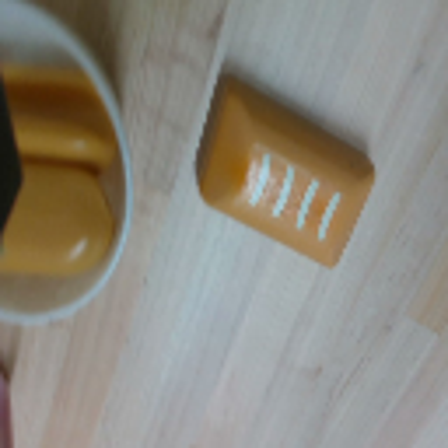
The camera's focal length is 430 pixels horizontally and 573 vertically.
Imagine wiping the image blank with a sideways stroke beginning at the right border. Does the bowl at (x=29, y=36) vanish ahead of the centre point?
no
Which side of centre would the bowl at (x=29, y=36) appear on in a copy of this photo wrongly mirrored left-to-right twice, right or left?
left
